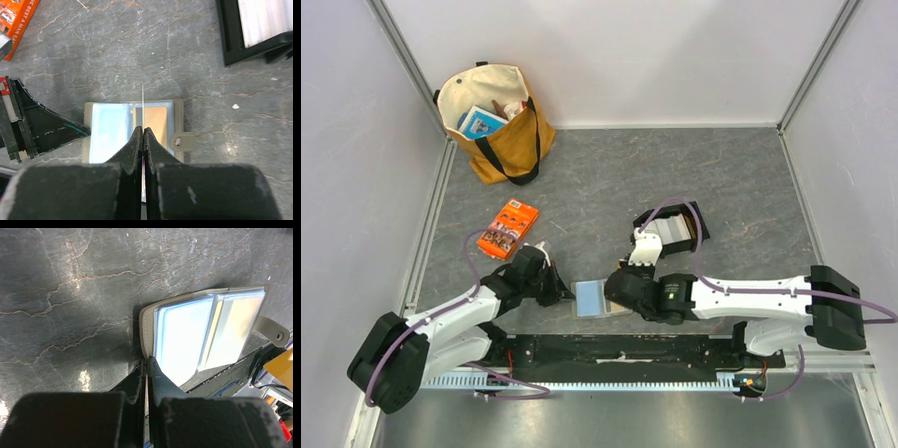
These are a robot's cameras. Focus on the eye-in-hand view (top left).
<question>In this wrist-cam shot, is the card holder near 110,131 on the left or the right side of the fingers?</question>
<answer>Left.</answer>
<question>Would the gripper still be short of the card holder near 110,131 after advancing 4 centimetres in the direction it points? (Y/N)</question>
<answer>Y.</answer>
